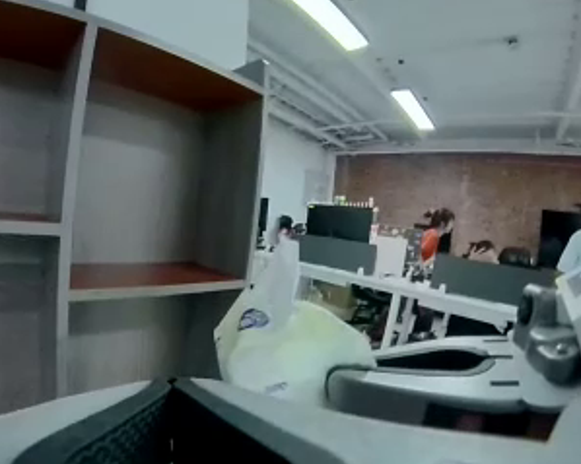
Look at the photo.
the depth at the pack near (286, 342), in mm? Leave out the unit.
176
Does the spot at pixel (51, 101) fall at a range of less than 200 mm from the camera? Write 1 for yes and 0 for no.
0
i need the depth for the spot at pixel (317, 32)
I need it in mm. Leave out the unit.
2486
the depth at the spot at pixel (76, 389), in mm? Leave out the unit.
327
